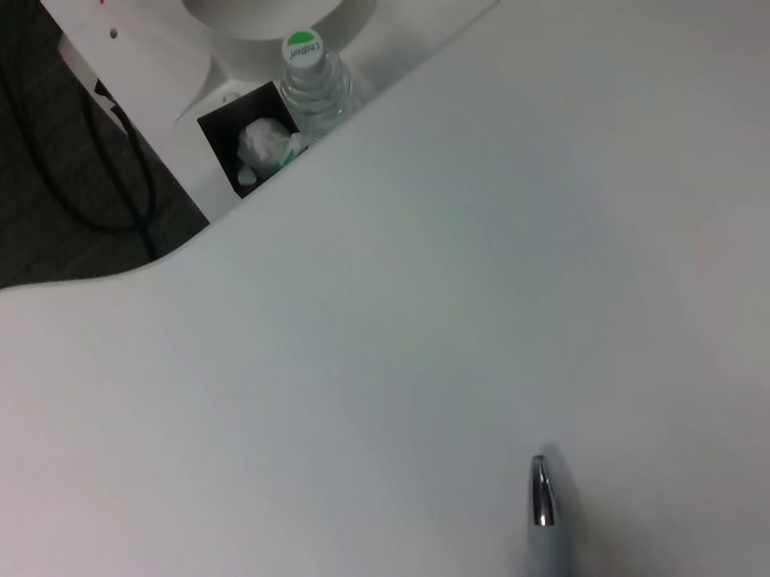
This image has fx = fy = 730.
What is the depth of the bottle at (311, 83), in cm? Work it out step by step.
Real span ≈ 5.9 cm
Edge pixels: (282, 99), (344, 65)
Span in pixels = √((344 - 282)² + (99 - 65)²) = 71 px
Depth = focal length · real span / span in pixels = 730 · 5.9 / 71 = 60.7 cm
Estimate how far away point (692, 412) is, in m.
0.193
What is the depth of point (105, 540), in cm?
19.3
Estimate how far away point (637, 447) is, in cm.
19.2
